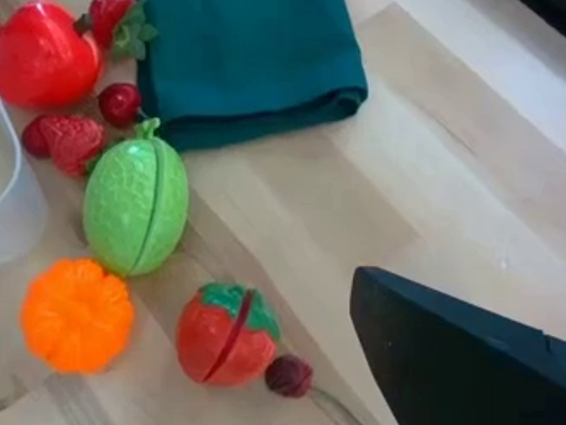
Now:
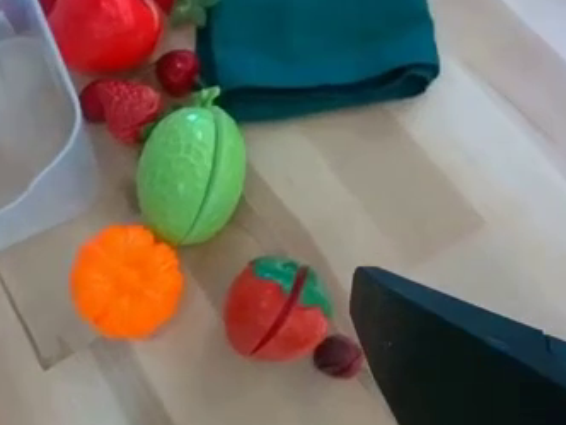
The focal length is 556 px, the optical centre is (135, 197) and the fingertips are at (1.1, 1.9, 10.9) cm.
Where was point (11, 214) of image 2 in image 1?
out of view
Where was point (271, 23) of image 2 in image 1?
[208, 53]
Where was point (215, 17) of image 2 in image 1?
[154, 50]
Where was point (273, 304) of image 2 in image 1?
[222, 330]
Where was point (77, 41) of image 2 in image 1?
[18, 80]
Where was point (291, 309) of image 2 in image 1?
[239, 334]
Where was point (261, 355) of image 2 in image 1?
[214, 381]
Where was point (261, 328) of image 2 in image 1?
[212, 354]
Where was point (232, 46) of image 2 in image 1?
[172, 78]
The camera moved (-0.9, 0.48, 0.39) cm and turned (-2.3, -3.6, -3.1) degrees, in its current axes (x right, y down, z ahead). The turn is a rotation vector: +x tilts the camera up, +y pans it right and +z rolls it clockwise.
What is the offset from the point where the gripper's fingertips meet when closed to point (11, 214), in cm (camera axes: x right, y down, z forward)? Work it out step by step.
In image 1: out of view, so can't triangulate
Depth ≈ 24.9 cm
Right of the camera = (x - centre x) × depth / focal length = (11 - 135) × 24.9 / 556 = -5.6 cm
Down from the camera = (y - centre y) × depth / focal length = (214 - 197) × 24.9 / 556 = 0.8 cm
Offset = (right, down, depth) - fingertips = (-5.6, 0.8, 24.9) - (1.1, 1.9, 10.9) = (-6.7, -1.1, 14.0) cm
Would the fingertips close on that exact spot? no
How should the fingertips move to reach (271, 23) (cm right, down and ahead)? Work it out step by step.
In image 1: (208, 53)
Lens distortion: small
Corrected for the turn = (208, 53) rotated by (2.3, 3.6, 3.1) degrees = (253, 32)
Disparity in x = 253 - 271 = -18 px
Pixels from centre = 253 - 135 = 118 px
Depth = (focal length × move right - pixels from centre × move ahead) / disparity = (556 × (-0.9) - 118 × 0.39) / (-18) = (-500.4 - 46.02) / (-18) = -546.42 / (-18) = 30.4 cm
Right of the camera = (x - centre x) × depth / focal length = (271 - 135) × 30.4 / 556 = 7.4 cm
Down from the camera = (y - centre y) × depth / focal length = (23 - 197) × 30.4 / 556 = -9.5 cm
Offset = (right, down, depth) - fingertips = (7.4, -9.5, 30.4) - (1.1, 1.9, 10.9) = (6.3, -11.4, 19.5) cm
Would the fingertips close on that exact spot? no
